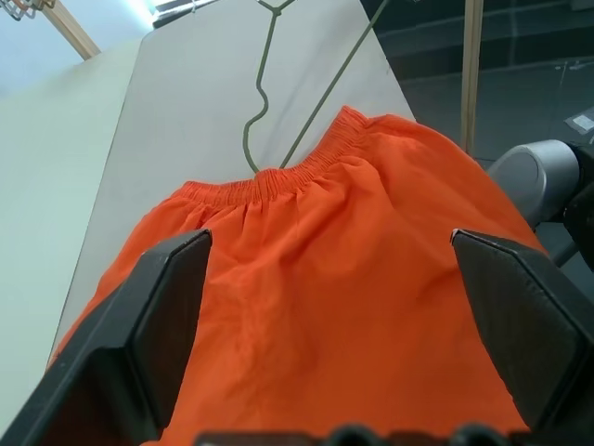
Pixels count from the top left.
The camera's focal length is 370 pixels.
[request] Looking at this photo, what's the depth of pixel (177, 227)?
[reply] 0.319 meters
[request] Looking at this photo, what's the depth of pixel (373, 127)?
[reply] 0.297 meters
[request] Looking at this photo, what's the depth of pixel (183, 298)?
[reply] 0.081 meters
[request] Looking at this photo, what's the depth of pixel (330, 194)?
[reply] 0.272 meters
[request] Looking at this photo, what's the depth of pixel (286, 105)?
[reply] 0.408 meters
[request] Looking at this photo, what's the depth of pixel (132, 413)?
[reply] 0.065 meters
